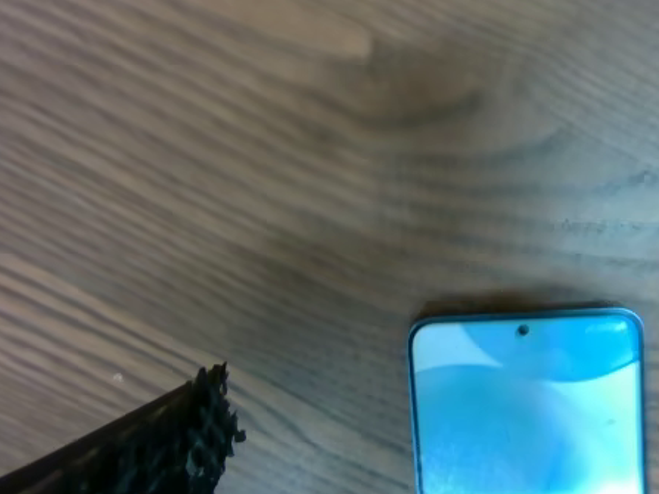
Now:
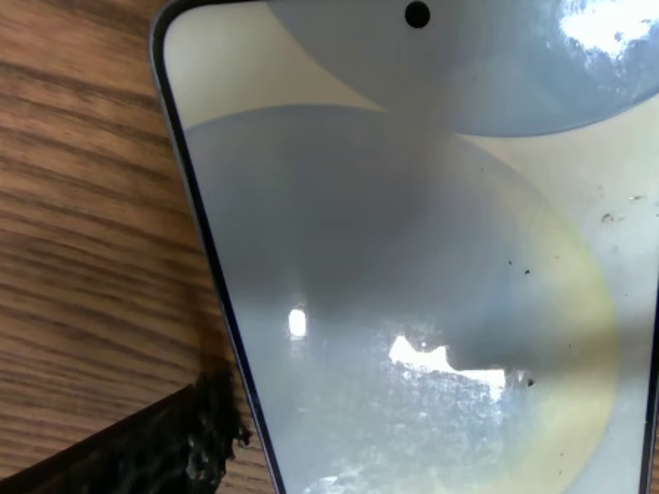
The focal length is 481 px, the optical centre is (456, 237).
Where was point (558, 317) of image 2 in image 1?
out of view
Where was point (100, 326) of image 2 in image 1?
out of view
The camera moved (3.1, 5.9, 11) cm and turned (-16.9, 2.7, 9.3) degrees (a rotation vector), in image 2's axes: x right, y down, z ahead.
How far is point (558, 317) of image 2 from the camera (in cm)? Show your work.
Match in image 1: out of view, so can't triangulate
Estimated depth ≈ 8.5 cm
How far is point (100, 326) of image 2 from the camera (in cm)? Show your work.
Match in image 1: out of view, so can't triangulate
Estimated depth ≈ 9.0 cm
